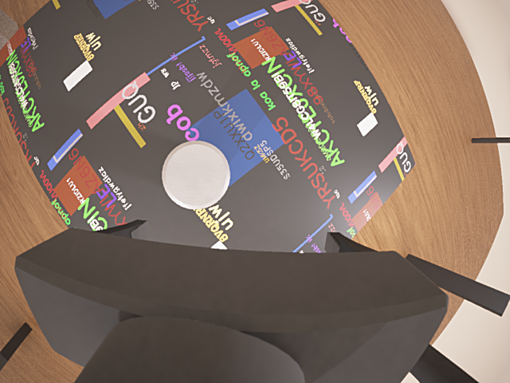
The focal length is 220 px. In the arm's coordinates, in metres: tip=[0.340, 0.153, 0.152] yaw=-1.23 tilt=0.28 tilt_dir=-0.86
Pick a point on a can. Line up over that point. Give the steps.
Can: at (195, 175)
Going straight down, the gripper lands at: (211, 194)
Error right in the image ≈ -0.024 m
Error up in the image ≈ 0.032 m
Image right, in the arm's axes = (cos(yaw), sin(yaw)) = (cos(-1.23), sin(-1.23)) = (0.334, -0.942)
Image up, in the arm's axes = (-sin(yaw), cos(yaw)) = (0.942, 0.334)
Move = error right × image right + error up × image up = -0.024 × (0.334, -0.942) + 0.032 × (0.942, 0.334) = (0.022, 0.033) m
Goal = tip + move = (0.340, 0.153) + (0.022, 0.033) = (0.362, 0.186) m
Length of the move = √(0.022² + 0.033²) = 0.040 m
Already lined up (within 0.02 m)? 0.040 ≥ 0.02, so no
